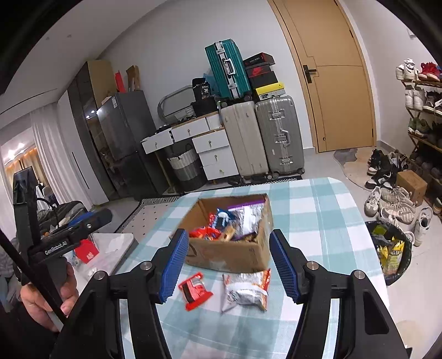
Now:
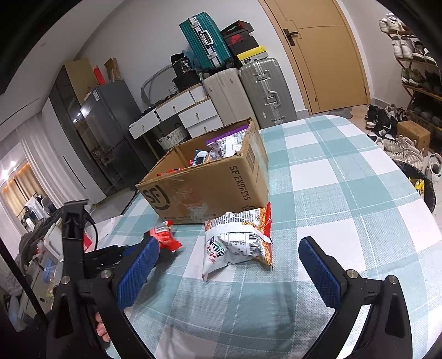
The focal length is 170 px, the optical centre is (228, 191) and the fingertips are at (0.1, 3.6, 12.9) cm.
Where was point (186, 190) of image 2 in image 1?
[213, 252]
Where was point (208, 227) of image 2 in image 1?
[228, 281]
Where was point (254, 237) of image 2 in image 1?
[258, 293]
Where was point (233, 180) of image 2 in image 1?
[249, 255]
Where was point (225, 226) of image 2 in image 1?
[240, 284]
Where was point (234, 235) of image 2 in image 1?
[246, 290]
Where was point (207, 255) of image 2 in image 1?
[227, 300]
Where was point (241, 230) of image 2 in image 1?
[251, 288]
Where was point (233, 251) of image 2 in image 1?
[243, 299]
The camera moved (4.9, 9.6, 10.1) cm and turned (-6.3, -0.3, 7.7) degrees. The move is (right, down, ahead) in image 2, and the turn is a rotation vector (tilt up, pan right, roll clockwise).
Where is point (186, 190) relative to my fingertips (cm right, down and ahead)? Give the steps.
In image 1: (213, 252)
Lens distortion: too large to triangulate
Depth by eye ≈ 25.8 cm
Right of the camera ≈ -6.6 cm
Down from the camera ≈ -0.1 cm
Offset = (right, down, depth) - fingertips = (-6.6, -0.1, 25.8) - (0.1, 3.6, 12.9) = (-6.7, -3.7, 12.9) cm
Between the fingers? no
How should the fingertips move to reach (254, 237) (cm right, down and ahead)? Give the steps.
In image 1: (258, 293)
Lens distortion: too large to triangulate
Depth by eye ≈ 18.4 cm
Right of the camera ≈ 2.8 cm
Down from the camera ≈ 5.2 cm
Offset = (right, down, depth) - fingertips = (2.8, 5.2, 18.4) - (0.1, 3.6, 12.9) = (2.7, 1.6, 5.5) cm
Between the fingers? no
